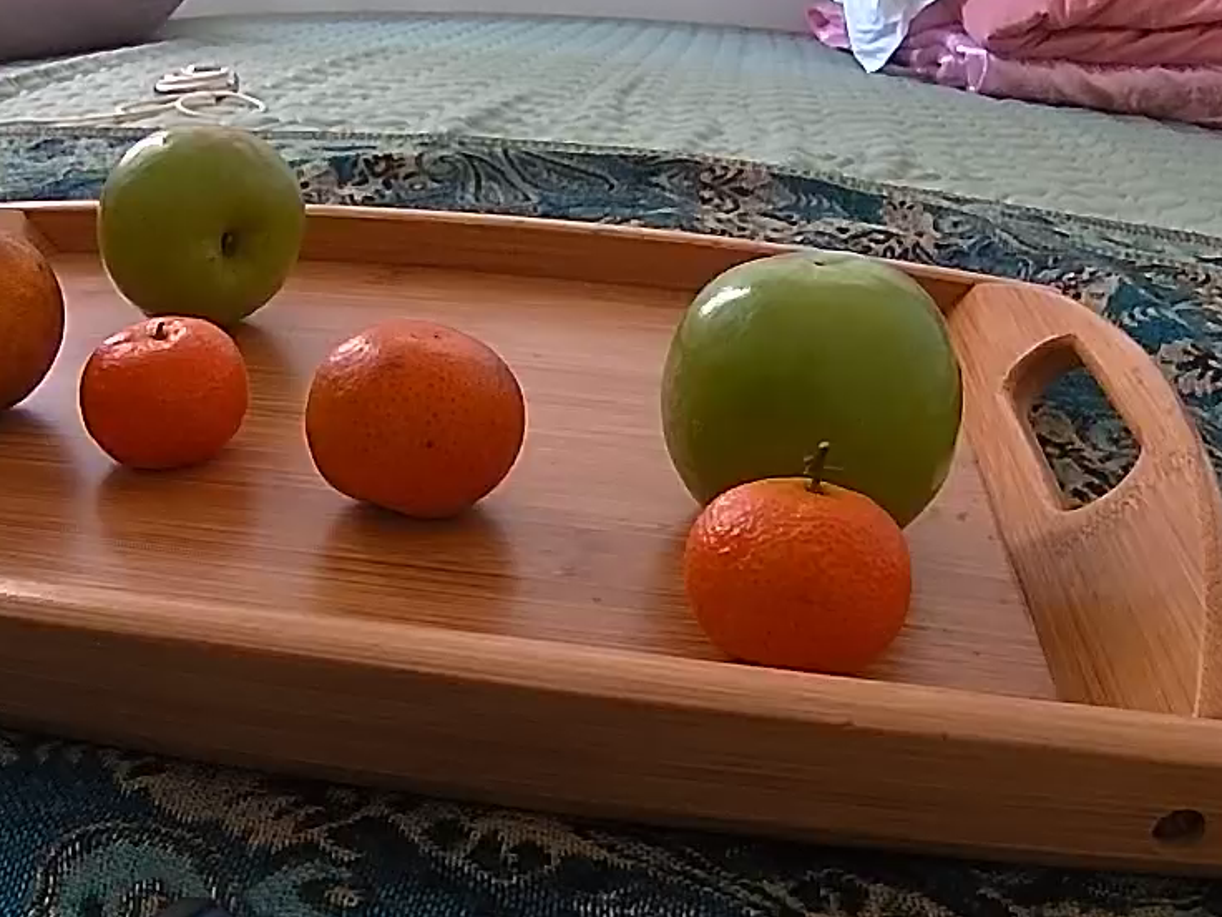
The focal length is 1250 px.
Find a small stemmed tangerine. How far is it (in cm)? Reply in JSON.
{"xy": [799, 572], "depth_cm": 19.0}
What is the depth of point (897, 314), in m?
0.217
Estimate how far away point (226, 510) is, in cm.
23.9
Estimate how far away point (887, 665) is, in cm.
21.0
